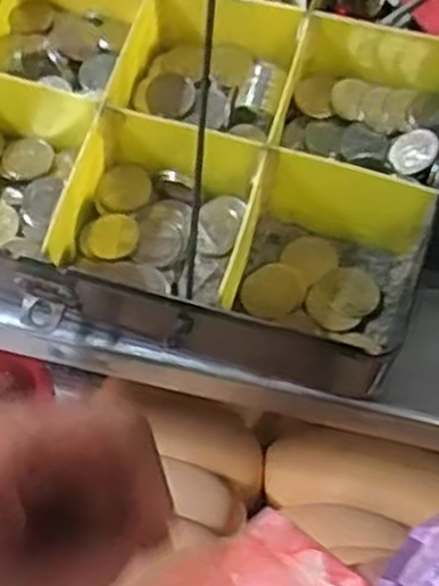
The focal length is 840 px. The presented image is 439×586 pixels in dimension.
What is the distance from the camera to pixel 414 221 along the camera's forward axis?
1.203 ft

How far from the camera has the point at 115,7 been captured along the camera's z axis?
1.428 ft

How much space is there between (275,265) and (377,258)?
0.047 m

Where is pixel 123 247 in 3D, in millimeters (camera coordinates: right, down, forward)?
(-44, -20, 385)

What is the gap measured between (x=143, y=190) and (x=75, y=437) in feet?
0.670

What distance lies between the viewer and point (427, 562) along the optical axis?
0.243 m

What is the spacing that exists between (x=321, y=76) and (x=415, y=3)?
0.173ft

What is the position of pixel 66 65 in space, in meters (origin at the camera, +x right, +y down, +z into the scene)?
(-0.072, -0.104, 0.410)

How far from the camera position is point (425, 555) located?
0.242 metres

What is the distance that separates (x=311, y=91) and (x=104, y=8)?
0.109 metres

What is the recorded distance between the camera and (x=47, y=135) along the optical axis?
401 mm

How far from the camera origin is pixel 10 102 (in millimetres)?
390

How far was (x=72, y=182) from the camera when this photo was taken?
1.193 ft

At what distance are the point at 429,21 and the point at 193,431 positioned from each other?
1.001 ft

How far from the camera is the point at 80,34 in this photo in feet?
1.426

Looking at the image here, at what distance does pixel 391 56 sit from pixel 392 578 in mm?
250

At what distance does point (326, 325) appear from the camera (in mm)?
379

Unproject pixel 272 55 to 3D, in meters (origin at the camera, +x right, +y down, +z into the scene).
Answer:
(0.023, -0.106, 0.407)
